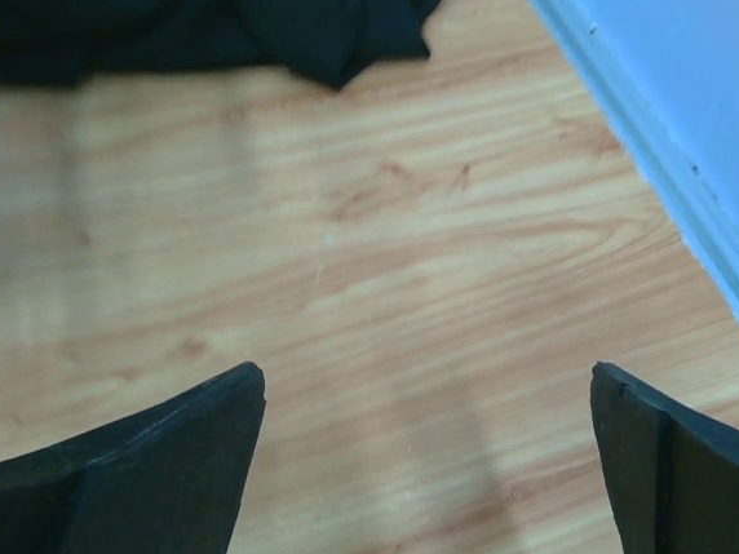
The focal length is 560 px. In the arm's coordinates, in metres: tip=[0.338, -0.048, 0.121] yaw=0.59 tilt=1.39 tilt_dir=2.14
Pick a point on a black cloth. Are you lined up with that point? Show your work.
Black cloth: at (36, 41)
Spot straight below the gripper: (414, 469)
Offset right in the picture ≈ -0.205 m
Offset up in the picture ≈ 0.204 m
Picture right, in the arm's axes = (cos(yaw), sin(yaw)) = (cos(0.59), sin(0.59)) = (0.831, 0.556)
Picture up, in the arm's axes = (-sin(yaw), cos(yaw)) = (-0.556, 0.831)
Move = offset right · picture right + offset up · picture up = -0.205 · (0.831, 0.556) + 0.204 · (-0.556, 0.831) = (-0.284, 0.056) m
Goal = tip + move = (0.338, -0.048) + (-0.284, 0.056) = (0.054, 0.008) m
Distance to move = √((-0.284)² + 0.056²) = 0.289 m
Lined up (within 0.02 m)? 0.289 ≥ 0.02, so no
